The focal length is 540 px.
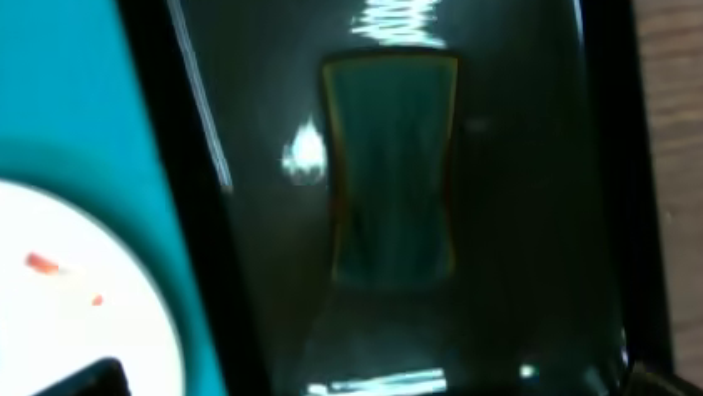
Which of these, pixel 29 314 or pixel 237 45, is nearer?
pixel 237 45

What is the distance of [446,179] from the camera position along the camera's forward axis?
237 mm

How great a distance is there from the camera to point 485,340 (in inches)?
9.99

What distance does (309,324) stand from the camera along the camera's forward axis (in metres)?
0.262

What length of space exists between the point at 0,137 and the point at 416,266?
20.5cm

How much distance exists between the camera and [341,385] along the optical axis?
26.7cm

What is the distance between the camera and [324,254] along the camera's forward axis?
0.254 meters

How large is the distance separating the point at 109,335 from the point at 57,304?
1.17 inches

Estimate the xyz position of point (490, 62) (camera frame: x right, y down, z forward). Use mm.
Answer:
(59, -57, 227)

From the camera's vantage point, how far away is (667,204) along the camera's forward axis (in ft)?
0.769

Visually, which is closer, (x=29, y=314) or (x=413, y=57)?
(x=413, y=57)

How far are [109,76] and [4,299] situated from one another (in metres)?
0.128

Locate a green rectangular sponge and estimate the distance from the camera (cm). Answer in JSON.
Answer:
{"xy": [388, 169], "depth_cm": 23.9}

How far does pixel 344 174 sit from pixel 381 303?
0.209 ft

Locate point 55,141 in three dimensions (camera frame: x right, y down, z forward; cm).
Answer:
(-13.8, -2.7, 25.8)

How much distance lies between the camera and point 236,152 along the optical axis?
24.8 cm

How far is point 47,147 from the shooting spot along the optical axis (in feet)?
0.851
